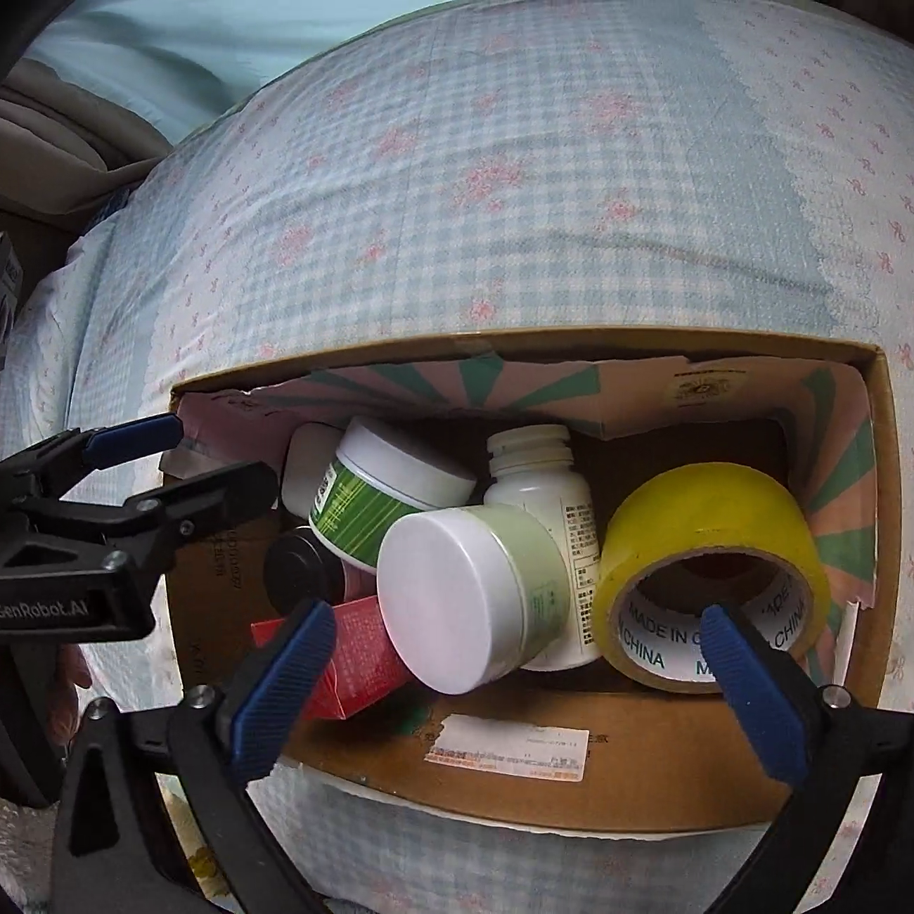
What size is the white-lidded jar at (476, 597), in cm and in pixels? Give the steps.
Physical size: about 6.1 cm
Edge pixels: (439, 510), (508, 673)
Size in the image = sqrt((508 - 439)^2 + (673 - 510)^2) = 177 px
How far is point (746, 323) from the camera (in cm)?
19.0
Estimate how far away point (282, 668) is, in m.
0.082
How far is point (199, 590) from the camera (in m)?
0.185
